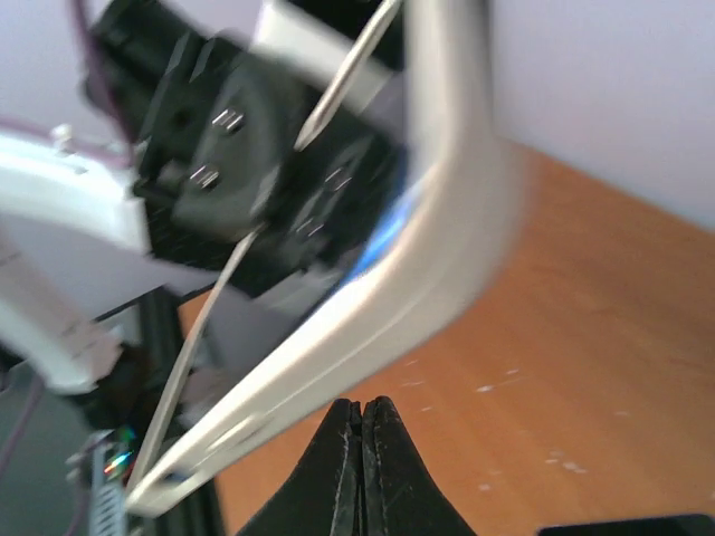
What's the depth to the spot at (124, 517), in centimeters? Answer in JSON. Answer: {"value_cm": 50.5}
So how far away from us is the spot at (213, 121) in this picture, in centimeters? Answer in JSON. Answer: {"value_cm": 15.0}
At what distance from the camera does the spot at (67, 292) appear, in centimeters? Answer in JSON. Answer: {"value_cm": 76.1}
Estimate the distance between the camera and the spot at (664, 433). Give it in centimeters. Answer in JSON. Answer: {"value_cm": 42.1}
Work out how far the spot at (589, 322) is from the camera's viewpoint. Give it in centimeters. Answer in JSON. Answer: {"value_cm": 53.0}
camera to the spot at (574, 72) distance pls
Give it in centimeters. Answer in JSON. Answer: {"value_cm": 65.0}
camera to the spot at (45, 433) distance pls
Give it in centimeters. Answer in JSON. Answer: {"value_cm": 63.6}
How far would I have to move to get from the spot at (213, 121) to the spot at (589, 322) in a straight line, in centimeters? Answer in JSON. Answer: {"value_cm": 51.9}
